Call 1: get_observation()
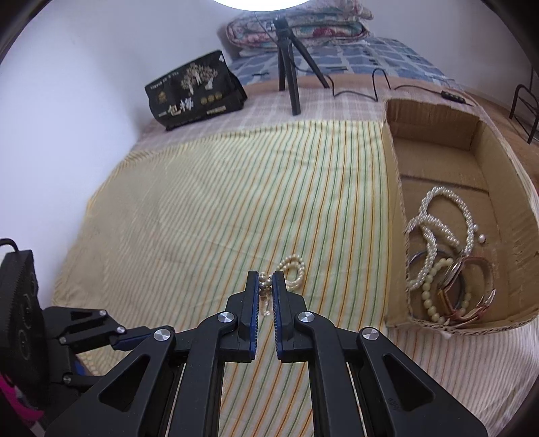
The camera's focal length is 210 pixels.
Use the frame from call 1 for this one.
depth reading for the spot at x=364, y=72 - 426 millimetres.
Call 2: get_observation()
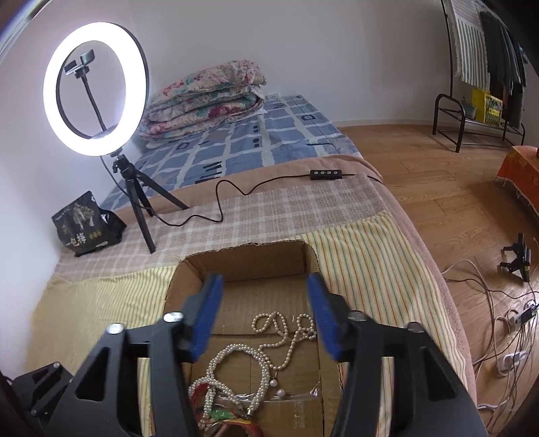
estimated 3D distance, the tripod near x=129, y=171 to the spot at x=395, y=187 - 998 millimetres.
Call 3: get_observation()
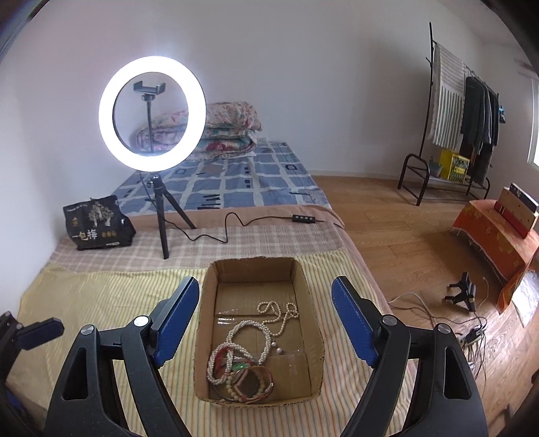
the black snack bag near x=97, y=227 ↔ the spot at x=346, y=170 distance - 1862 millimetres.
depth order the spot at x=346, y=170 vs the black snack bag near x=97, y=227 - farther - The spot at x=346, y=170.
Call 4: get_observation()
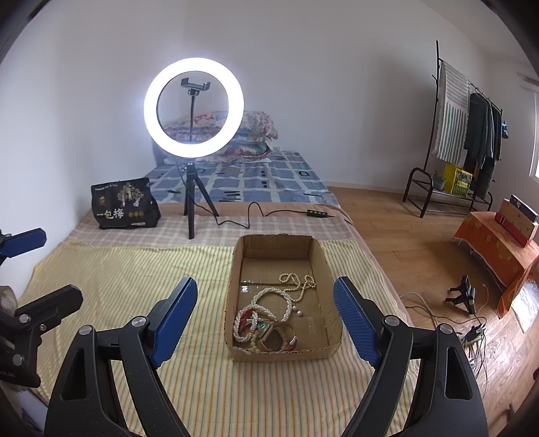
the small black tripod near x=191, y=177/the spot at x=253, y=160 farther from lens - The spot at x=253, y=160.
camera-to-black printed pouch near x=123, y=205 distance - 525 millimetres.
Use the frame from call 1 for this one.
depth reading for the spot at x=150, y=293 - 221 millimetres.
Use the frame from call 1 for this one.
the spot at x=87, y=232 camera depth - 345 millimetres.
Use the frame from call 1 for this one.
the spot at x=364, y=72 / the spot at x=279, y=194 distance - 518 millimetres.
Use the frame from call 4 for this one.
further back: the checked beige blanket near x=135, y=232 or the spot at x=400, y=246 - The spot at x=400, y=246.
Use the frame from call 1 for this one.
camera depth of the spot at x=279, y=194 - 239 millimetres.
